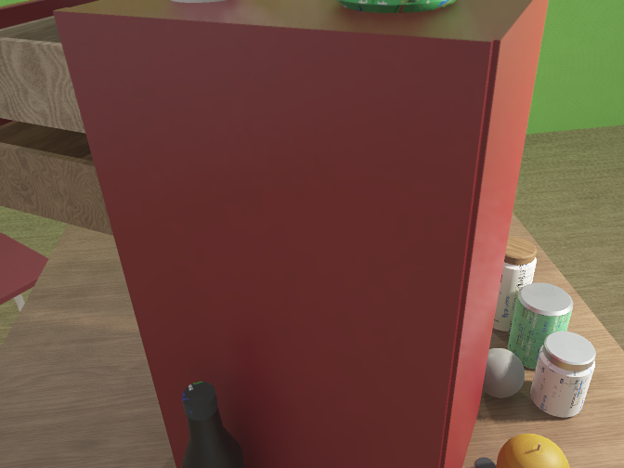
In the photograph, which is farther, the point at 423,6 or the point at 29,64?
the point at 29,64

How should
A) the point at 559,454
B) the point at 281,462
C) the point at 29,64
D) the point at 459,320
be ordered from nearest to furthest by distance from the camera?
the point at 459,320 → the point at 29,64 → the point at 281,462 → the point at 559,454

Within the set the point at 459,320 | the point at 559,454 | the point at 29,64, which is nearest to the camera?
the point at 459,320

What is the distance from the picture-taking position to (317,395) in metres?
0.50

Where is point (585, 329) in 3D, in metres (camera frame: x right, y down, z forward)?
(0.435, 0.151, 0.887)

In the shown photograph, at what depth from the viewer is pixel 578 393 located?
2.348 feet

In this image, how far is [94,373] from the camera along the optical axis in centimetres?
85.2

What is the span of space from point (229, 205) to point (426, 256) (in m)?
0.15

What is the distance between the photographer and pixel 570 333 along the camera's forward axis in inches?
28.97

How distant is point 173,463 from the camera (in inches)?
28.07

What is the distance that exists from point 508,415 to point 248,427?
0.38m

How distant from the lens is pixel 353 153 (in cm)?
35.9

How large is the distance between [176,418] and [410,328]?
0.34m

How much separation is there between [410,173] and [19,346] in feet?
2.64

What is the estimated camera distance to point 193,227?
46.1 cm

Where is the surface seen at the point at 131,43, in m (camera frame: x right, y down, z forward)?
(-0.126, -0.133, 0.394)

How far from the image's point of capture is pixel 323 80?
34.2 centimetres

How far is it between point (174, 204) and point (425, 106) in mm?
229

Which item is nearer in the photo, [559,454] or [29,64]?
[29,64]

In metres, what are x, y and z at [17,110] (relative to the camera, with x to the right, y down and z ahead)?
(-0.271, -0.113, 0.521)

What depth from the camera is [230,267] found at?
46.5cm

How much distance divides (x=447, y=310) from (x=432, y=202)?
0.274 feet
